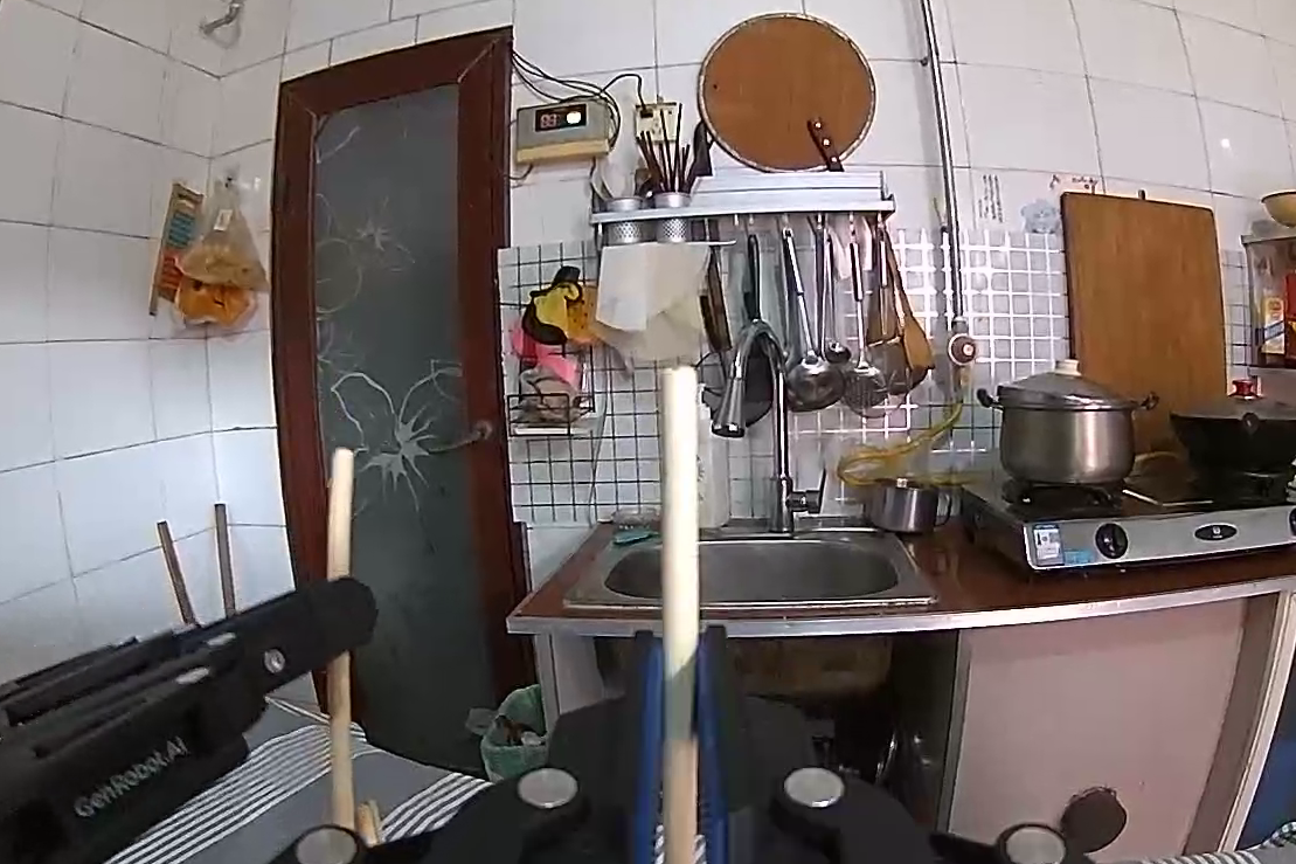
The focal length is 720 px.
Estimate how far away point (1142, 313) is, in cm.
130.7
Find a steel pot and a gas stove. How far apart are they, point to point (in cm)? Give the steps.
Steel pot: pixel (908, 507), depth ~ 131.4 cm
Gas stove: pixel (1162, 518), depth ~ 92.0 cm
Difference across the image ~ 30.5 cm
Depth difference = 131.4 - 92.0 = 39.4 cm
Straight-line distance = sqrt(difference across the image**2 + depth difference**2) = sqrt(30.5**2 + 39.4**2) = 49.8 cm
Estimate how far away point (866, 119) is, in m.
1.341
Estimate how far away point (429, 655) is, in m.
1.644
